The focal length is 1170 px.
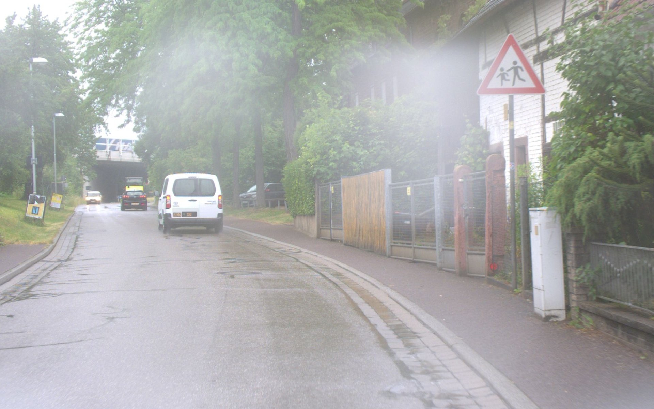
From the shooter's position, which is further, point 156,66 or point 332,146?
point 156,66

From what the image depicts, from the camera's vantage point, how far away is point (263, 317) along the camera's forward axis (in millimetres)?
12727

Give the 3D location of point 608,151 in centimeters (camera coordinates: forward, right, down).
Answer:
(1171, 285, -49)

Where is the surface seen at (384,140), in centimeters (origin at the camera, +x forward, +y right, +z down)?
(3063, 156, -156)

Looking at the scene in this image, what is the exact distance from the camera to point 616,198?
1024 centimetres

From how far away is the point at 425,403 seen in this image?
25.9 ft

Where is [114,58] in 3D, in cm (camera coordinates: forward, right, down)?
(6398, -1154, -772)

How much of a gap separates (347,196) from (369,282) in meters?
10.9

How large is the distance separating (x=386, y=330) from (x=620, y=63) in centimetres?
347

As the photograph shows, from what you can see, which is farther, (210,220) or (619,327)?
(210,220)

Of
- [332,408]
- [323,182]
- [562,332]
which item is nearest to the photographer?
[332,408]

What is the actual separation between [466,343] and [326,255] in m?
13.4

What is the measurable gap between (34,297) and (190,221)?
1874 centimetres

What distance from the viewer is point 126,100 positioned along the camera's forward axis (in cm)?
7238

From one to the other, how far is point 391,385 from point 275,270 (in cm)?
1069

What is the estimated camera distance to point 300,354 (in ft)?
32.3

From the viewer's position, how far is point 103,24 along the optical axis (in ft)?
214

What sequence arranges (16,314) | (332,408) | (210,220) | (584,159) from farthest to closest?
(210,220)
(16,314)
(584,159)
(332,408)

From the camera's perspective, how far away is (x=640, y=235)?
36.9ft

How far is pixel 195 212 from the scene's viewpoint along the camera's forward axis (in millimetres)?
33997

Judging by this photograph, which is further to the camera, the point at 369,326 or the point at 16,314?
the point at 16,314

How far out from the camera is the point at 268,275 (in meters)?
18.3

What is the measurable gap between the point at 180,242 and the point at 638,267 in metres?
19.8
